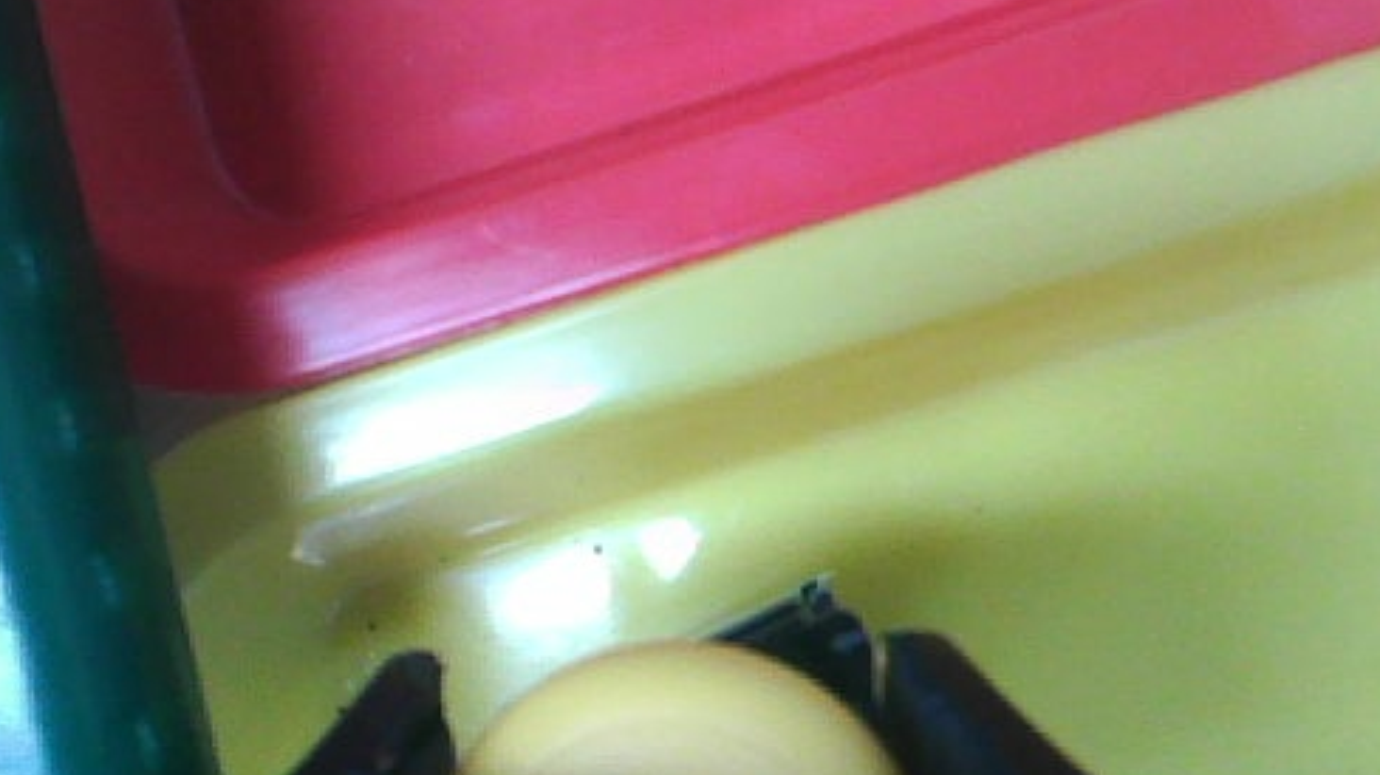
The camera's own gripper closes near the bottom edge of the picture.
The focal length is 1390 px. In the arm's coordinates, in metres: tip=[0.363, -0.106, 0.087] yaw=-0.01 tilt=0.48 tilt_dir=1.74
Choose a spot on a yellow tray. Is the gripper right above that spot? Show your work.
Yellow tray: at (1177, 408)
Going straight down, the gripper lands at: (692, 757)
Offset right in the image ≈ 0.059 m
Offset up in the image ≈ 0.034 m
Image right, in the arm's axes = (cos(yaw), sin(yaw)) = (cos(-0.01), sin(-0.01)) = (1.000, -0.010)
Image up, in the arm's axes = (-sin(yaw), cos(yaw)) = (0.010, 1.000)
Move = offset right · image right + offset up · image up = 0.059 · (1.000, -0.010) + 0.034 · (0.010, 1.000) = (0.059, 0.033) m
Goal = tip + move = (0.363, -0.106) + (0.059, 0.033) = (0.422, -0.073) m
Length of the move = √(0.059² + 0.033²) = 0.068 m
Lined up (within 0.02 m)? 0.068 ≥ 0.02, so no
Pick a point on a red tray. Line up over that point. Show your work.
Red tray: at (448, 32)
Going straight down, the gripper lands at: (692, 757)
Offset right in the image ≈ -0.038 m
Offset up in the image ≈ 0.089 m
Image right, in the arm's axes = (cos(yaw), sin(yaw)) = (cos(-0.01), sin(-0.01)) = (1.000, -0.010)
Image up, in the arm's axes = (-sin(yaw), cos(yaw)) = (0.010, 1.000)
Move = offset right · image right + offset up · image up = -0.038 · (1.000, -0.010) + 0.089 · (0.010, 1.000) = (-0.037, 0.089) m
Goal = tip + move = (0.363, -0.106) + (-0.037, 0.089) = (0.326, -0.017) m
Length of the move = √((-0.037)² + 0.089²) = 0.096 m
Lined up before the move (within 0.02 m)? 0.096 ≥ 0.02, so no
